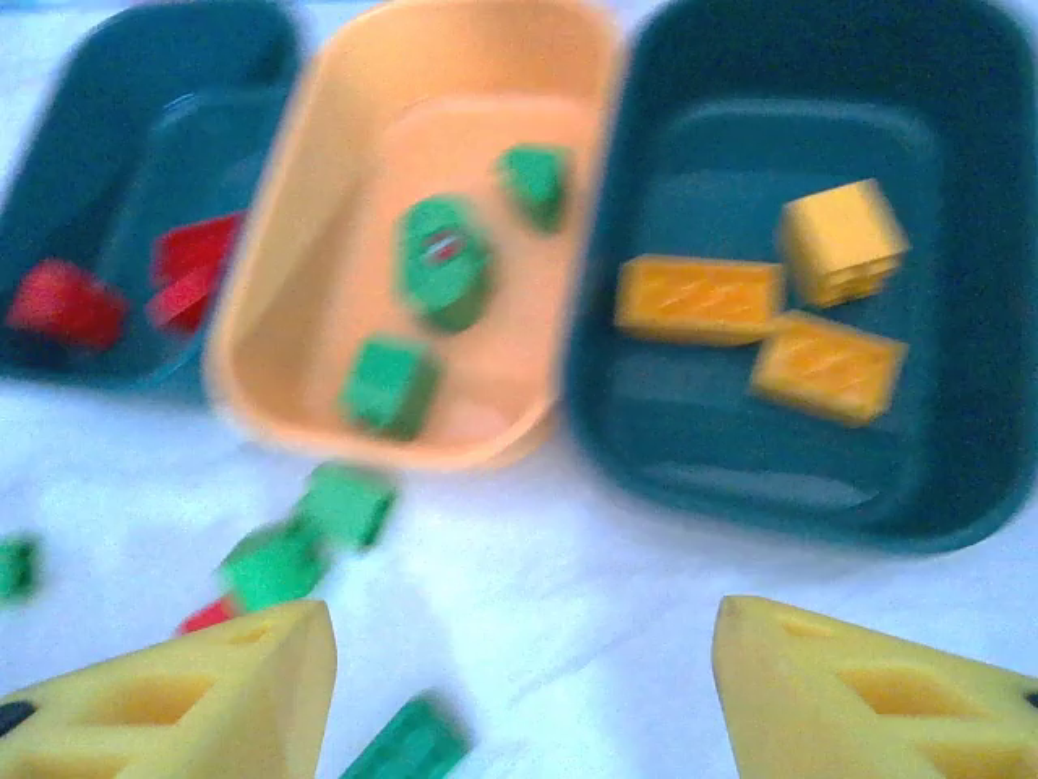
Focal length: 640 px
Is the green lego located at <391, 382> small enough across to fit a 3 centimetres opening?
no

How far back from the lens is the yellow lego located at <840, 239>? Report lengths in centimetres.
27.1

Identify whichever of the red lego located at <62, 304> and the green lego located at <391, 382> lies farther from the camera.
red lego

